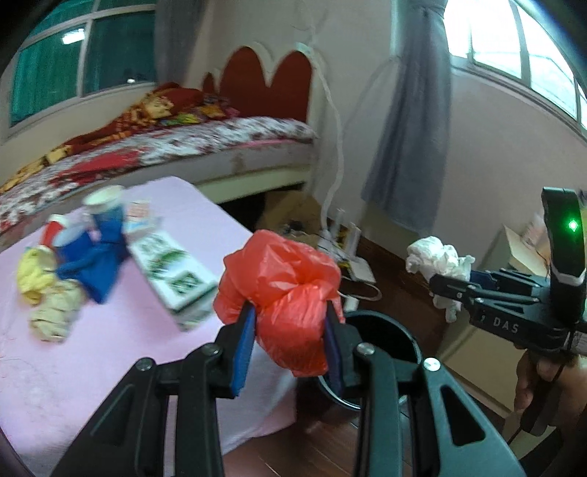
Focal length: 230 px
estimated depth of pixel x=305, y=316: 109 mm
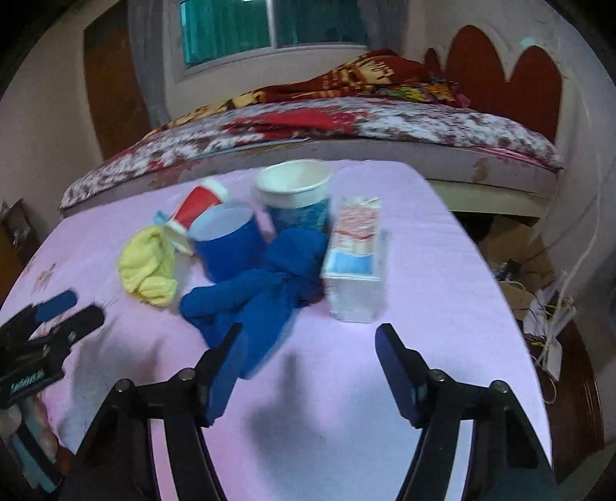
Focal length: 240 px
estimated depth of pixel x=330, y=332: 175 mm
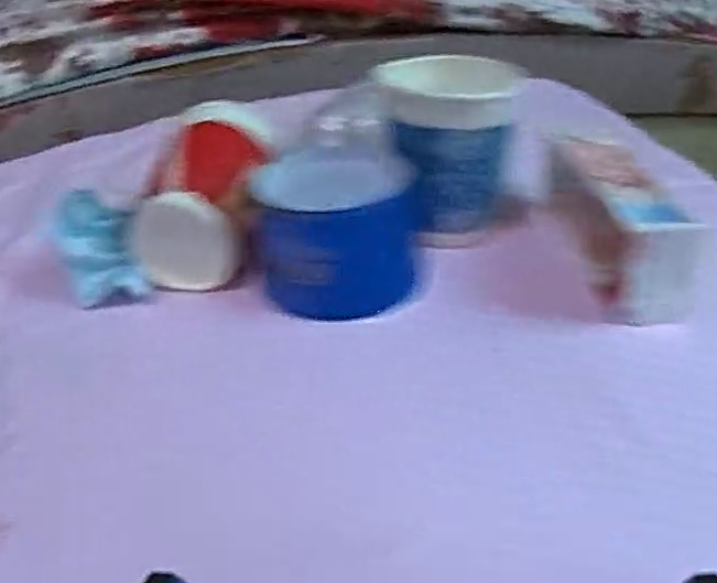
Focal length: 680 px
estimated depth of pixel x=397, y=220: 283 mm
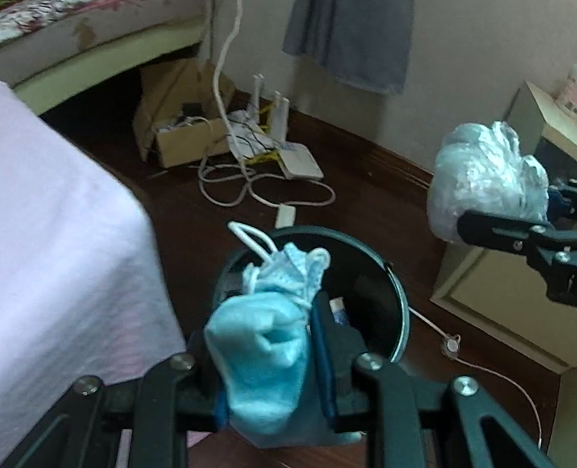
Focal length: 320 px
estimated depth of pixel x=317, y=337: 95 mm
